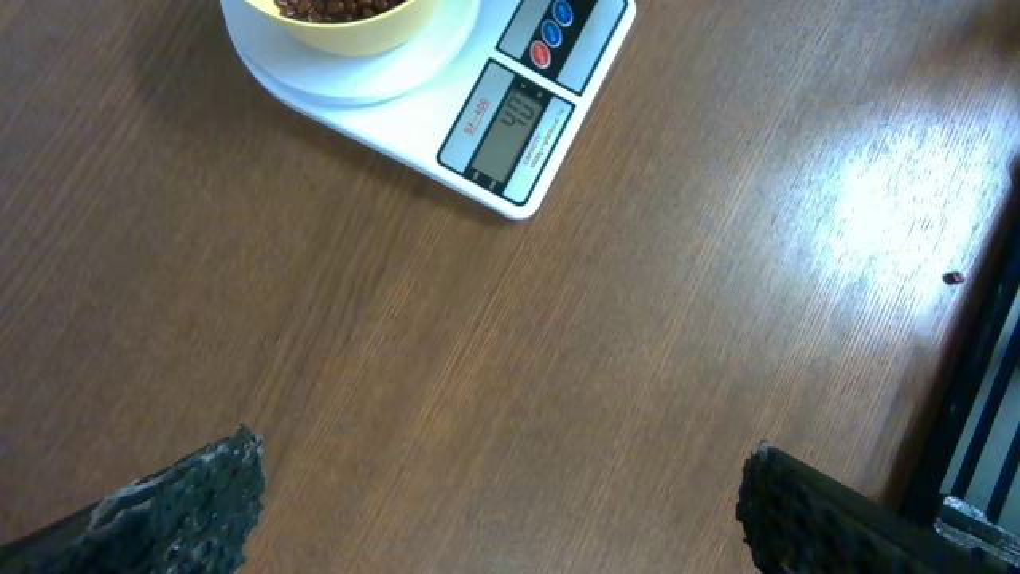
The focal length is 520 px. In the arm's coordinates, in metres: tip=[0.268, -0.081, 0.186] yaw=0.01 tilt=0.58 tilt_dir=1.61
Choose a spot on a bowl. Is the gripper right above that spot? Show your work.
Bowl: at (367, 37)
Spot straight below the gripper: (513, 390)
Offset right in the image ≈ -0.070 m
Offset up in the image ≈ 0.167 m
Image right, in the arm's axes = (cos(yaw), sin(yaw)) = (cos(0.01), sin(0.01)) = (1.000, 0.010)
Image up, in the arm's axes = (-sin(yaw), cos(yaw)) = (-0.010, 1.000)
Move = offset right · image right + offset up · image up = -0.070 · (1.000, 0.010) + 0.167 · (-0.010, 1.000) = (-0.072, 0.166) m
New position = tip + move = (0.268, -0.081) + (-0.072, 0.166) = (0.196, 0.085) m
Distance to move = √((-0.072)² + 0.166²) = 0.181 m
Lined up (within 0.02 m)? 0.181 ≥ 0.02, so no
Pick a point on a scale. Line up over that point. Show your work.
Scale: at (469, 102)
Spot straight below the gripper: (513, 390)
Offset right in the image ≈ -0.026 m
Offset up in the image ≈ 0.158 m
Image right, in the arm's axes = (cos(yaw), sin(yaw)) = (cos(0.01), sin(0.01)) = (1.000, 0.010)
Image up, in the arm's axes = (-sin(yaw), cos(yaw)) = (-0.010, 1.000)
Move = offset right · image right + offset up · image up = -0.026 · (1.000, 0.010) + 0.158 · (-0.010, 1.000) = (-0.028, 0.158) m
New position = tip + move = (0.268, -0.081) + (-0.028, 0.158) = (0.240, 0.077) m
Distance to move = √((-0.028)² + 0.158²) = 0.160 m
Lined up to begin with (within 0.02 m)? 0.160 ≥ 0.02, so no
